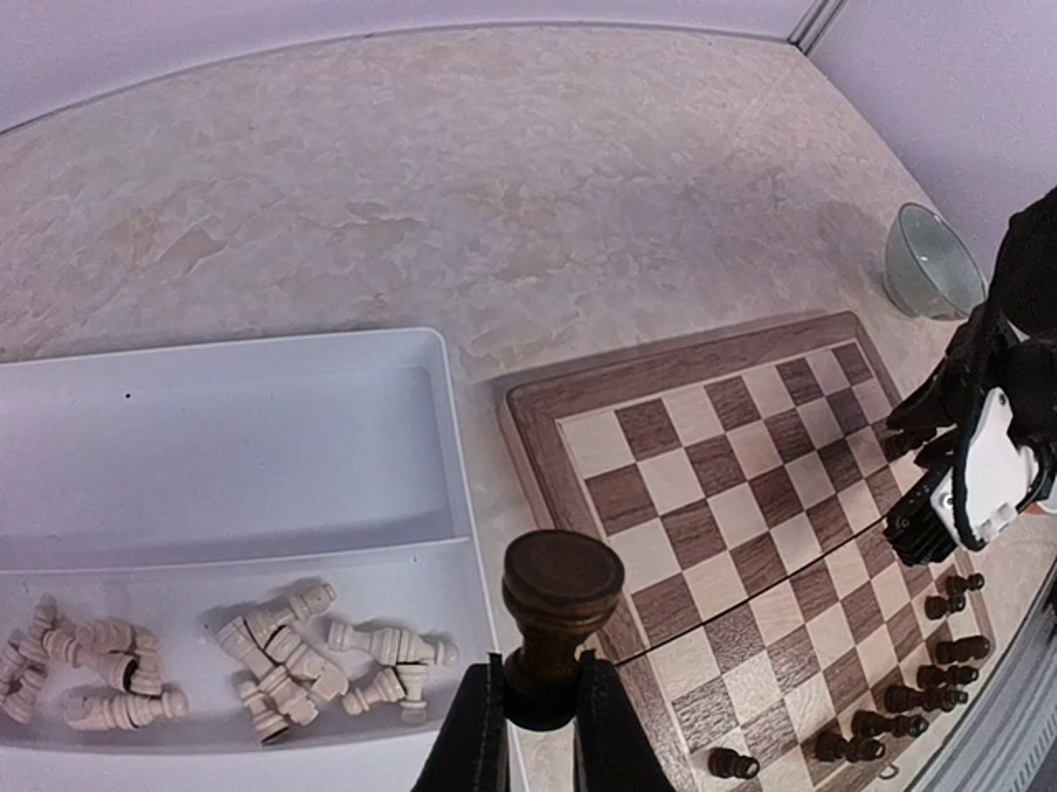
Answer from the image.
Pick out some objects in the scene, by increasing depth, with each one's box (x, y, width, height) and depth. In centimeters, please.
1. light wooden chess piece: [43, 629, 96, 62], 19.0 cm
2. light wooden chess piece: [74, 617, 61, 36], 19.3 cm
3. light wooden chess piece: [238, 681, 51, 63], 20.6 cm
4. light wooden chess piece: [216, 617, 60, 63], 21.7 cm
5. light wooden chess piece: [246, 584, 91, 63], 22.3 cm
6. light wooden chess piece: [342, 668, 63, 48], 22.6 cm
7. light wooden chess piece: [396, 663, 33, 63], 23.3 cm
8. light wooden chess piece: [327, 620, 132, 47], 23.4 cm
9. white plastic tray: [0, 330, 494, 462], 24.6 cm
10. wooden chessboard: [504, 314, 487, 478], 30.3 cm

